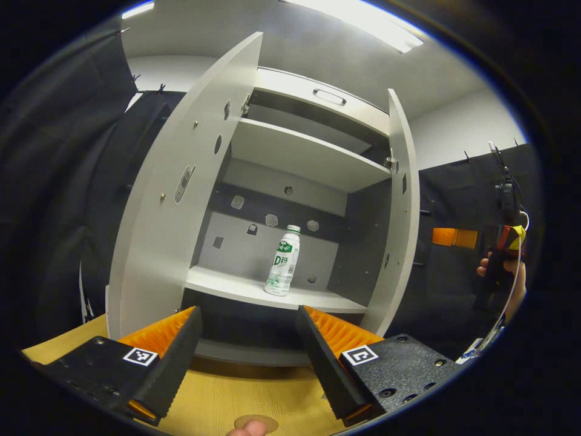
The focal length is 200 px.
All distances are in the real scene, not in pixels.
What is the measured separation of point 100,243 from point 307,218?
0.94m

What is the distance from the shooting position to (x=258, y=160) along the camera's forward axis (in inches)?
25.24

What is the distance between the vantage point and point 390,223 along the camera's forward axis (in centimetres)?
47.9

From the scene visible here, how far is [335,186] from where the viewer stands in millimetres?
744

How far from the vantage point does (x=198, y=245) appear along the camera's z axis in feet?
1.70

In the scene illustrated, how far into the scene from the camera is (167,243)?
18.7 centimetres

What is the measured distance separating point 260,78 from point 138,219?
1.923ft

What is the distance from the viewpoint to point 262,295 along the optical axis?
1.382ft

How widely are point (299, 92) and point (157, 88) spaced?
1057 mm

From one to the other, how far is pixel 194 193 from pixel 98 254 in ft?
2.67

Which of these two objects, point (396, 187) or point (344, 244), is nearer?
point (396, 187)

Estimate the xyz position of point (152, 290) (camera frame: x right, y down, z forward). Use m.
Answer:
(-0.149, 0.094, 0.160)

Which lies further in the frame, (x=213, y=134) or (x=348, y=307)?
(x=348, y=307)

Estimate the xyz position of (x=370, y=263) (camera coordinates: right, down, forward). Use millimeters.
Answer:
(240, 145, 521)

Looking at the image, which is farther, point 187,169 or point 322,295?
point 322,295

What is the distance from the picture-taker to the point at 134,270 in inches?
4.57

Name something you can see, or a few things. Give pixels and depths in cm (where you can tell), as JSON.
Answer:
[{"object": "pale grey wooden cabinet", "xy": [313, 155], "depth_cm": 54.2}, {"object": "light wooden table", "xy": [240, 399]}]

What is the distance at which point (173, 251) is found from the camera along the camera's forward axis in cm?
21.6
